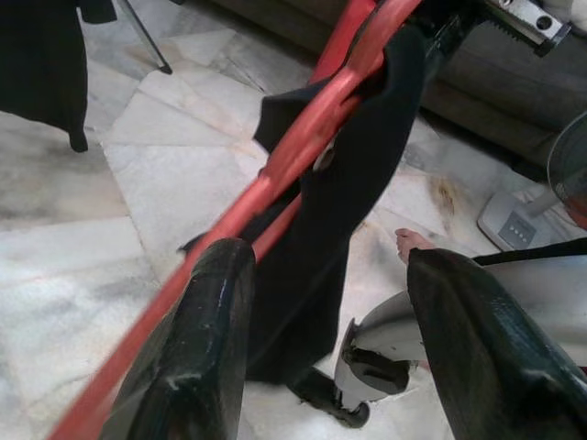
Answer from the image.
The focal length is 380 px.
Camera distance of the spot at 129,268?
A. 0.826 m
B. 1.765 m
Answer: A
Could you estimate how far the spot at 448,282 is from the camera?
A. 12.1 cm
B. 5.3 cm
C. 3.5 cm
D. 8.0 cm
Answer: D
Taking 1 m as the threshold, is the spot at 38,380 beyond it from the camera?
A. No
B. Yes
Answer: A
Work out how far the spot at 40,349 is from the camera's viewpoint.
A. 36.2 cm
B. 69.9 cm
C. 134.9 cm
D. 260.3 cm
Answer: B
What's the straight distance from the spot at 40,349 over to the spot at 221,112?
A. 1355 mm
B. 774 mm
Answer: B
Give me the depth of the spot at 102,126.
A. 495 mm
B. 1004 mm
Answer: B
